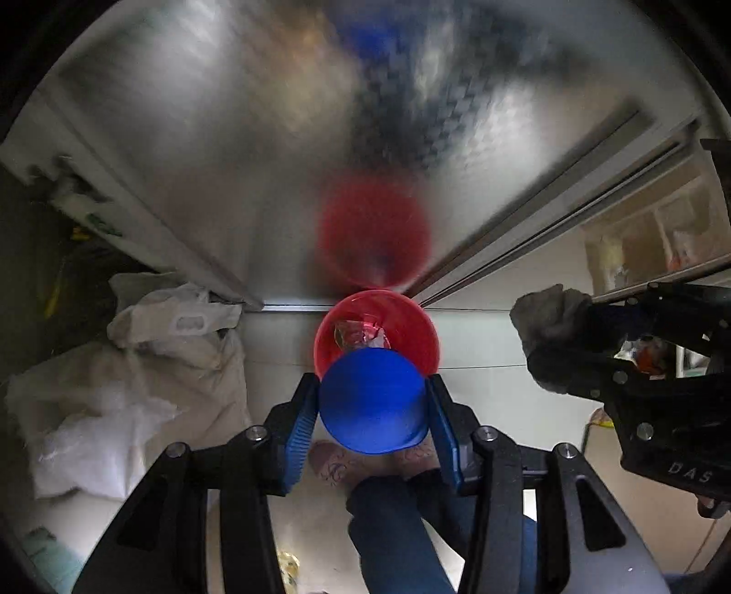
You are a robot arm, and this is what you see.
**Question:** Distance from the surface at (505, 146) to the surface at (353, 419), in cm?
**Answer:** Around 16.9 centimetres, point to point.

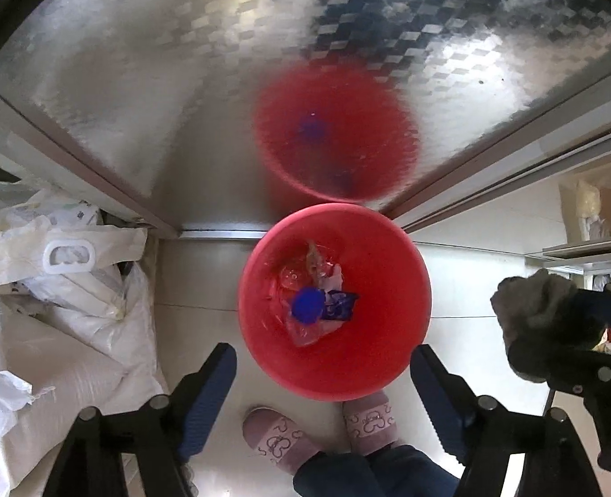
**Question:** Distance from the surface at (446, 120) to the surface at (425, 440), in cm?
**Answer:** Around 65.3 centimetres, point to point.

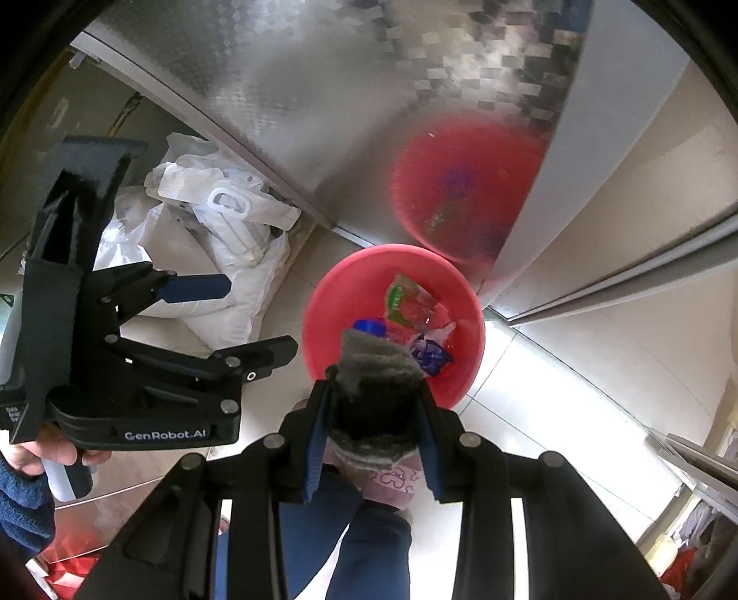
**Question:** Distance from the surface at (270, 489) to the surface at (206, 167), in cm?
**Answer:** Around 39.3 centimetres, point to point.

